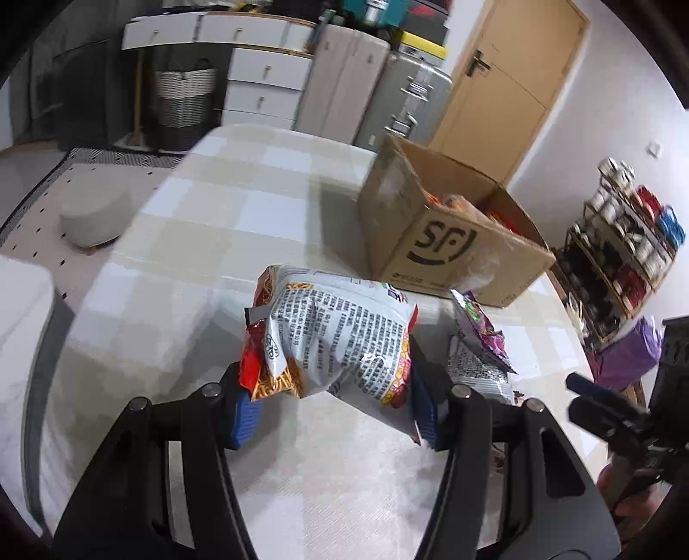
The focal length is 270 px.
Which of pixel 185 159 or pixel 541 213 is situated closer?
pixel 185 159

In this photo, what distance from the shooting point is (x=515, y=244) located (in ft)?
0.701

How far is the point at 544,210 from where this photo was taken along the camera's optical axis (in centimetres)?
169.6

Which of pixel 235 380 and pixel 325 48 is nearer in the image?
pixel 235 380

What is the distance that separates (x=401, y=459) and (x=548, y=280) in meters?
0.525

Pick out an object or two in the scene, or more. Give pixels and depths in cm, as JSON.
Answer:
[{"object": "wooden door", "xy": [508, 86], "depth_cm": 132.2}, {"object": "open cardboard box", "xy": [448, 232], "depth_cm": 20.5}]

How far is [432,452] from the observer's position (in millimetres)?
164

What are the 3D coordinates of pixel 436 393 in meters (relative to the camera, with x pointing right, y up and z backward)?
(0.032, -0.039, -0.074)

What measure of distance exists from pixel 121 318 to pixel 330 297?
0.173m

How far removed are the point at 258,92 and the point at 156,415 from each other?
1302 mm

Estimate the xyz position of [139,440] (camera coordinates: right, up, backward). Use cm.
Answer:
(-5.5, -4.7, -4.6)

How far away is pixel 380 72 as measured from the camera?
95.3cm

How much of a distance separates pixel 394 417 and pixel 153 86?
1641 millimetres

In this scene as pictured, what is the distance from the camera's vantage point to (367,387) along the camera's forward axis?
0.085 meters

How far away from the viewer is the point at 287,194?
1.048 feet

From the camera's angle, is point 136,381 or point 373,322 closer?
point 373,322

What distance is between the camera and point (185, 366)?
152 mm

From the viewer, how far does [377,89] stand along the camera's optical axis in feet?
3.326
